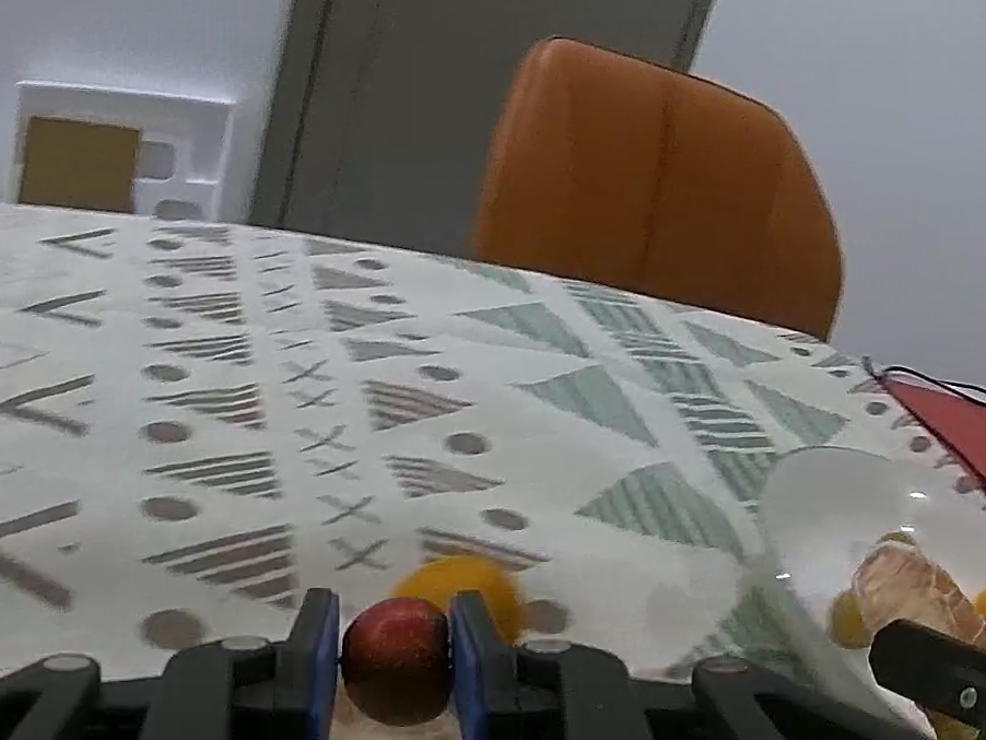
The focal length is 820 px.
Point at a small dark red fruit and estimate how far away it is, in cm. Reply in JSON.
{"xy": [398, 658], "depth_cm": 12.7}
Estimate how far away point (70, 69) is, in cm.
148.7
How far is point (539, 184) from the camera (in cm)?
72.3
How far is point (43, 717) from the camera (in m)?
0.08
